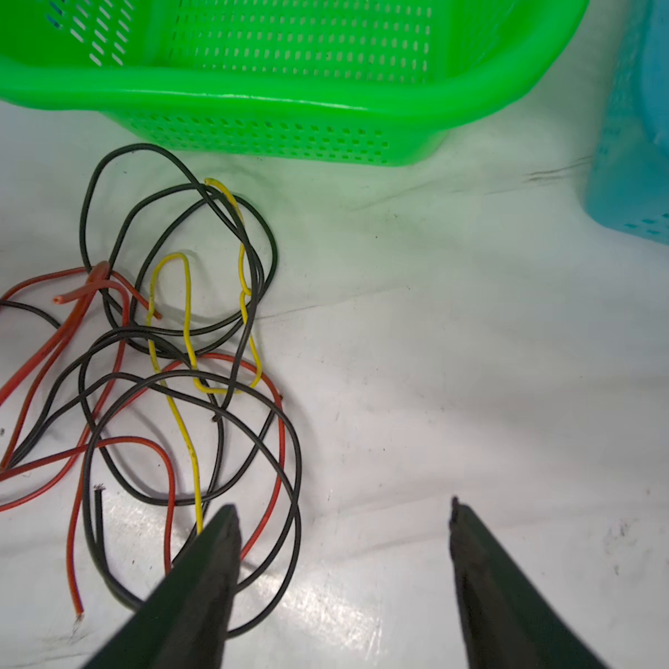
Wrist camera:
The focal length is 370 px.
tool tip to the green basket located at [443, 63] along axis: 20.3 cm
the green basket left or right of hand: Right
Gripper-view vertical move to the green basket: Up
